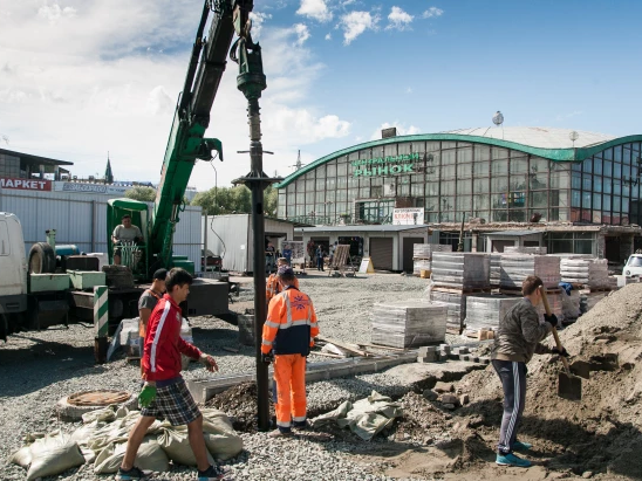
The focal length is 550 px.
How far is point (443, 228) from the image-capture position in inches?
1556

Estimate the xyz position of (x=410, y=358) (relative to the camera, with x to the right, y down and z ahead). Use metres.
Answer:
(1.48, 1.95, 9.10)

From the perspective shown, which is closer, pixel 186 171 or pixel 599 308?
pixel 599 308

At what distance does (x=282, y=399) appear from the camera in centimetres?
581

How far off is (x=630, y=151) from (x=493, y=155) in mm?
11282

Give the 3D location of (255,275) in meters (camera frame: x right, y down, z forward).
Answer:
(-0.73, 0.39, 6.18)

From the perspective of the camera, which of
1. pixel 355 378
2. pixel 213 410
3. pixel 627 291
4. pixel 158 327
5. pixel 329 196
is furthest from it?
pixel 329 196

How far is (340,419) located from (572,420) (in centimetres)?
260

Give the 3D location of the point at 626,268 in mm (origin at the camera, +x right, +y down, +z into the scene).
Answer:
(12328, 1135, 22342)

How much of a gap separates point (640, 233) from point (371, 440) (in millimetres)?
35397

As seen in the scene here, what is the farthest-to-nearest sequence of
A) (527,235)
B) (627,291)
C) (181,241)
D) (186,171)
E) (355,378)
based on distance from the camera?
(527,235) > (181,241) > (186,171) > (627,291) > (355,378)

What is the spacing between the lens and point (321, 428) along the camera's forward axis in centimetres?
612

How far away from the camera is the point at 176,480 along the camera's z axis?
15.5ft

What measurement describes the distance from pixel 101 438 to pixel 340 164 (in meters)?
47.0

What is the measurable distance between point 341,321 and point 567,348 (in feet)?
24.6

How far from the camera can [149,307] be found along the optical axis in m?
6.30

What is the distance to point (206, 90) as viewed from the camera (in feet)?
34.3

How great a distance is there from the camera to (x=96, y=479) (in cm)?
468

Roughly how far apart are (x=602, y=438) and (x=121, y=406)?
5192mm

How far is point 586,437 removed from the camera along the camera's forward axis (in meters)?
5.97

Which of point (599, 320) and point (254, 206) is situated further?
point (599, 320)

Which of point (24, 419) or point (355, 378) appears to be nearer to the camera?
point (24, 419)

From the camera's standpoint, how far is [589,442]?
5833 millimetres
